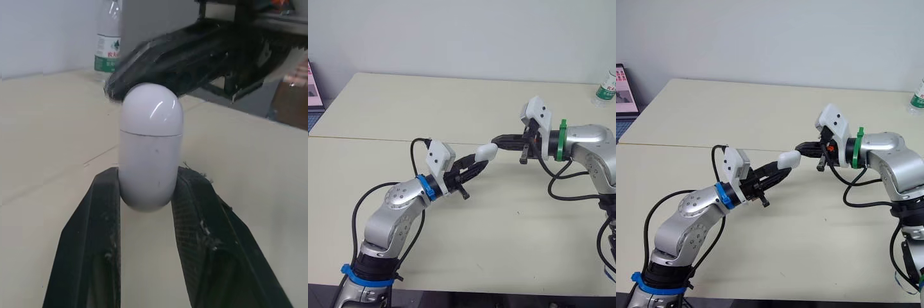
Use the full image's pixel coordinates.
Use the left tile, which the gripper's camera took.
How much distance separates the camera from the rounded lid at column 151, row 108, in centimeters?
7.9

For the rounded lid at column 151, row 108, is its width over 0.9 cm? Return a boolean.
True

